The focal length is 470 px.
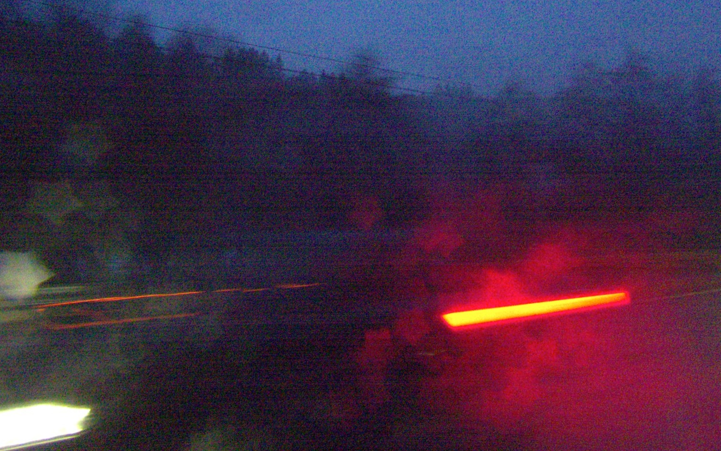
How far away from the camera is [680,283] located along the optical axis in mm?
9544

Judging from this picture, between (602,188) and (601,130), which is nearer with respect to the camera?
(602,188)

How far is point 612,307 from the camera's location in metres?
3.70

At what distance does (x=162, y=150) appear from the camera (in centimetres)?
3334

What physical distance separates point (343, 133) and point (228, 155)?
33.4 ft

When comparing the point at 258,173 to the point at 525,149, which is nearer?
the point at 258,173

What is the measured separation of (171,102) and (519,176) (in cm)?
2707

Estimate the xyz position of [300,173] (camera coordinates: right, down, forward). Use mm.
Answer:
(-4138, -3451, 32327)

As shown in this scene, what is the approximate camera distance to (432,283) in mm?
3416

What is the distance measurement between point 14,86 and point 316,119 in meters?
18.8

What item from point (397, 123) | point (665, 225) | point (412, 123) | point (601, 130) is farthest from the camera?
point (665, 225)

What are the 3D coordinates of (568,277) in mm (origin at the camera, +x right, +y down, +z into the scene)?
(1583, 381, 3575)

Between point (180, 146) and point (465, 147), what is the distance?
34.1m

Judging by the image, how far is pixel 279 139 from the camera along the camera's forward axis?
3866 centimetres

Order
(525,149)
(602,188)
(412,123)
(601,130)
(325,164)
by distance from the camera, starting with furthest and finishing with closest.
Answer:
(525,149), (601,130), (602,188), (412,123), (325,164)

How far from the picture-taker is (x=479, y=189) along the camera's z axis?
55008mm

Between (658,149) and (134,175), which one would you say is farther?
(658,149)

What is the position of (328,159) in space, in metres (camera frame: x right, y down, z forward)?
(-1.92, -3.83, 28.43)

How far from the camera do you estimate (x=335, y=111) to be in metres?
27.6

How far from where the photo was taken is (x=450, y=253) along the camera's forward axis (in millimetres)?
3275

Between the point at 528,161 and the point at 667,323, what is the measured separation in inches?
1923

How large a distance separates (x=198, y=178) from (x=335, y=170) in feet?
42.3

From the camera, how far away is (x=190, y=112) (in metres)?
29.7
